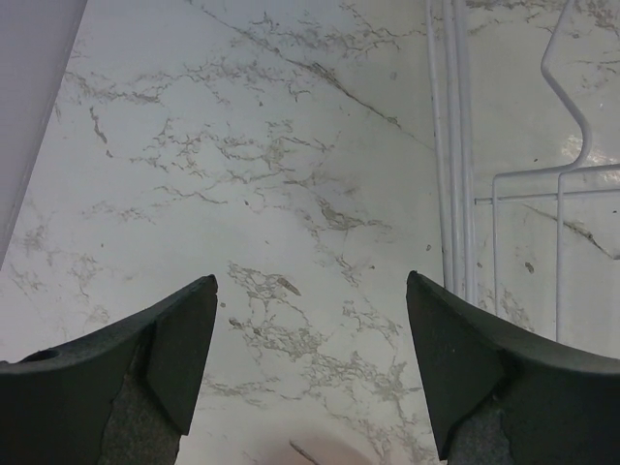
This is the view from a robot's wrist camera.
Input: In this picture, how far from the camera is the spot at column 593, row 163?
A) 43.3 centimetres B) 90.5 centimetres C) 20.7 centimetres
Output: C
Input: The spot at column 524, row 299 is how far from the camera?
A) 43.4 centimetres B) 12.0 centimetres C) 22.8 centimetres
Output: C
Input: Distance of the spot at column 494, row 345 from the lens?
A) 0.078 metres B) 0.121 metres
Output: A
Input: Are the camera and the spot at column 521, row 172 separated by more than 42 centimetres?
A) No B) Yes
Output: A
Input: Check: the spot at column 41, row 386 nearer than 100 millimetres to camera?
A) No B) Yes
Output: B
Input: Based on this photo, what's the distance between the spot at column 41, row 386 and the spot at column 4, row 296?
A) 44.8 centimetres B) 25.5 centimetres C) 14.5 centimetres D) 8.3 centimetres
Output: A
